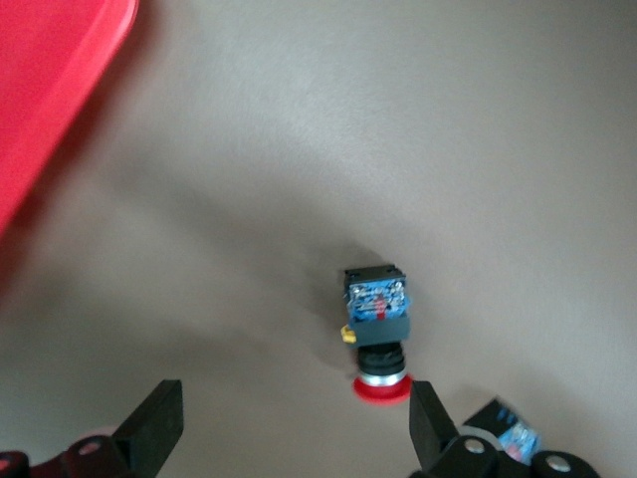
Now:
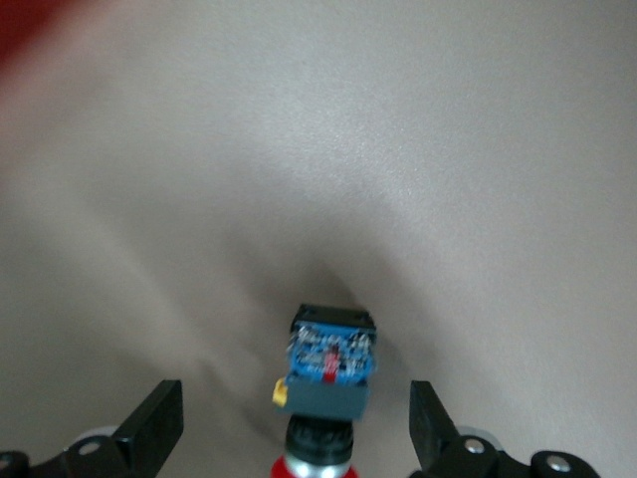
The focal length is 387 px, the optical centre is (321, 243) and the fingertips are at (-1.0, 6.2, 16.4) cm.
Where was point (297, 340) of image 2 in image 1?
[354, 297]
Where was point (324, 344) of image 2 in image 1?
[373, 295]
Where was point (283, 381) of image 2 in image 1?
[347, 327]
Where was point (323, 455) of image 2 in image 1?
[387, 368]
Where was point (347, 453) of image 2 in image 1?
[402, 363]
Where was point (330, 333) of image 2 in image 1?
[375, 286]
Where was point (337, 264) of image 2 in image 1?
[365, 236]
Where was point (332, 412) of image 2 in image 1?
[387, 339]
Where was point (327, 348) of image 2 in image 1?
[376, 297]
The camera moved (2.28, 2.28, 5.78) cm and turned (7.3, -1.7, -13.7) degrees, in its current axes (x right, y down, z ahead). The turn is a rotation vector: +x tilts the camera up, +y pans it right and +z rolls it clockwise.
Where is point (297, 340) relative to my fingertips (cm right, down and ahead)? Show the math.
In image 1: (354, 297)
Lens distortion: small
Corrected for the turn = (354, 297) rotated by (-7.3, 1.7, 13.7) degrees = (346, 356)
Parallax in x = 346 - 297 = 49 px
Pixels from centre = 346 - 321 = 25 px
Depth = (focal length * move right - pixels from centre * move ahead) / parallax = (387 * 2.28 - 25 * 5.78) / 49 = (882.36 - 144.5) / 49 = 737.86 / 49 = 15.1 cm
Right of the camera = (x - centre x) * depth / focal length = (297 - 321) * 15.1 / 387 = -0.9 cm
Down from the camera = (y - centre y) * depth / focal length = (340 - 243) * 15.1 / 387 = 3.8 cm
Offset = (right, down, depth) - fingertips = (-0.9, 3.8, 15.1) - (-1.0, 6.2, 16.4) = (0.1, -2.4, -1.3) cm
Would closing now pinch that exact spot? no
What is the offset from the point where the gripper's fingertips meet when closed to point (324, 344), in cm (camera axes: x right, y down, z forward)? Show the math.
In image 1: (373, 295)
Lens distortion: small
Corrected for the turn = (373, 295) rotated by (-7.3, 1.7, 13.7) degrees = (366, 359)
Parallax in x = 366 - 324 = 42 px
Pixels from centre = 366 - 321 = 45 px
Depth = (focal length * move right - pixels from centre * move ahead) / parallax = (387 * 2.28 - 45 * 5.78) / 42 = (882.36 - 260.1) / 42 = 622.26 / 42 = 14.8 cm
Right of the camera = (x - centre x) * depth / focal length = (324 - 321) * 14.8 / 387 = 0.1 cm
Down from the camera = (y - centre y) * depth / focal length = (344 - 243) * 14.8 / 387 = 3.9 cm
Offset = (right, down, depth) - fingertips = (0.1, 3.9, 14.8) - (-1.0, 6.2, 16.4) = (1.1, -2.3, -1.6) cm
Would closing now pinch that exact spot? no
